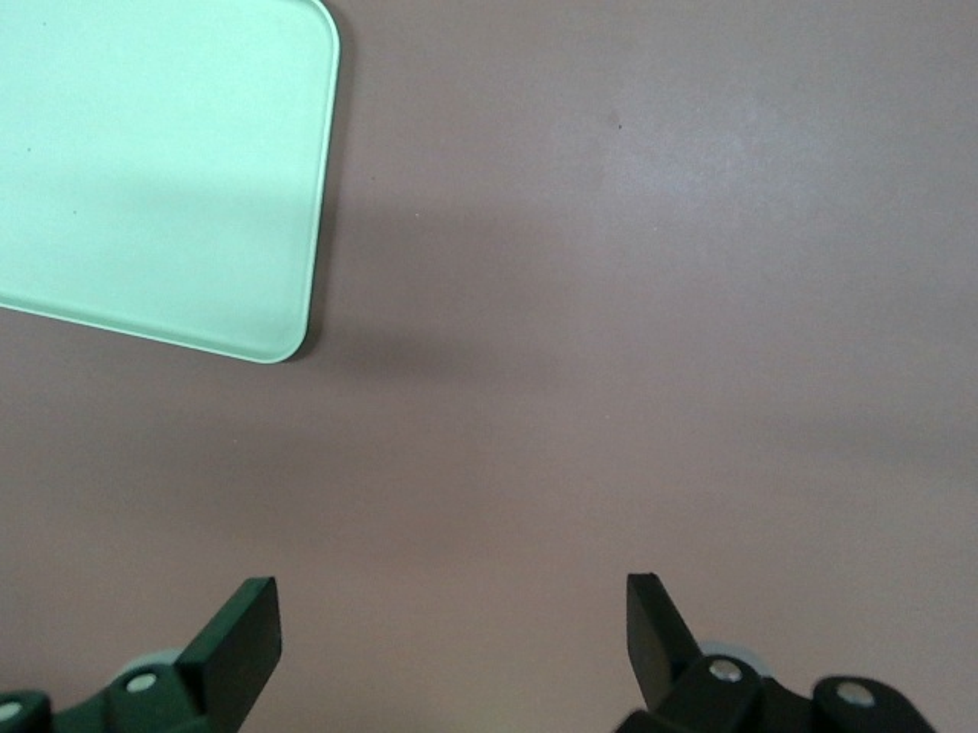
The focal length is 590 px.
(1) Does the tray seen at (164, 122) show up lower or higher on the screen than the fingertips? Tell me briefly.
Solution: In the picture, the tray seen at (164, 122) appears higher than the fingertips.
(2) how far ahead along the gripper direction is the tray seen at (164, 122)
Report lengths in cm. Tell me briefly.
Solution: 29.0cm along the approach axis.
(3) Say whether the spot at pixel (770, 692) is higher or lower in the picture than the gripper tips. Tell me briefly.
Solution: The spot at pixel (770, 692) is lower in the picture.
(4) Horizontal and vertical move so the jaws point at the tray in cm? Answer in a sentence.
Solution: The move is 22.5cm left and 20.7cm up.
